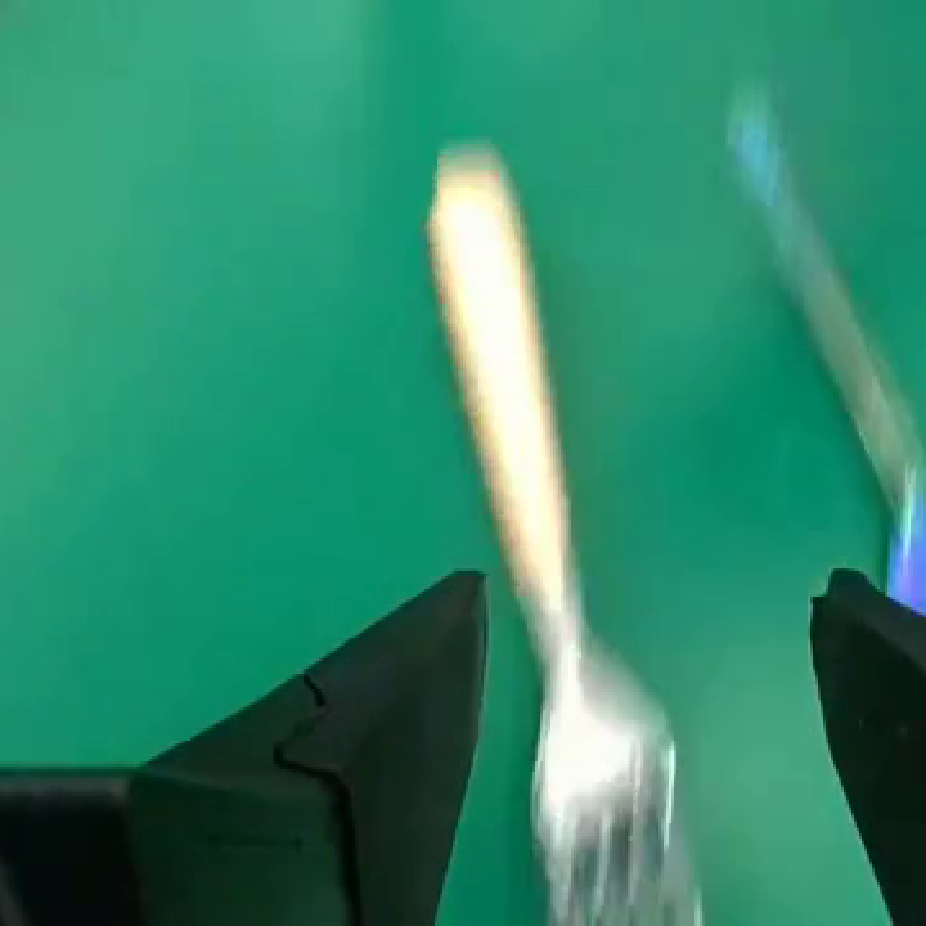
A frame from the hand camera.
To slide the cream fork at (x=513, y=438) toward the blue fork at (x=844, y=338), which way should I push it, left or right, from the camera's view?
Right
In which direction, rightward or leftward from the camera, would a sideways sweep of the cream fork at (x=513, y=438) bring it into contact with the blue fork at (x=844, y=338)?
Rightward
